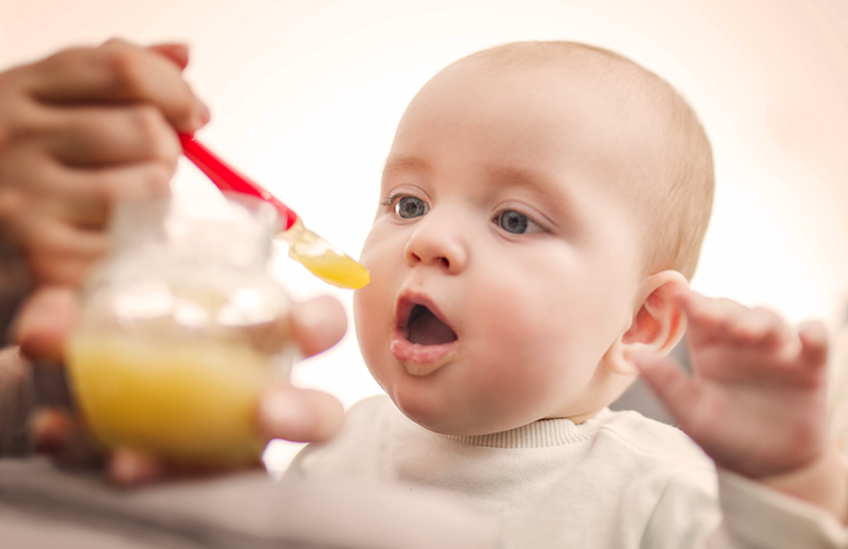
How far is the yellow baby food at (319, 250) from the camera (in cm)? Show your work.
Endpoints: (285, 230), (361, 287)
True span ~ 2.8 cm
Apparent span = sqrt((361 - 285)**2 + (287 - 230)**2) = 95 px
Focal length ~ 1400 px
Distance from the camera = focal length * true span / apparent span = 1400 * 2.8 / 95 = 41.3 cm
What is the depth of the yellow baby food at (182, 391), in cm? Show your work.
Endpoints: (66, 360), (272, 381)
True span ~ 5.0 cm
Apparent span = sqrt((272 - 66)**2 + (381 - 360)**2) = 207 px
Distance from the camera = focal length * true span / apparent span = 1400 * 5.0 / 207 = 33.8 cm
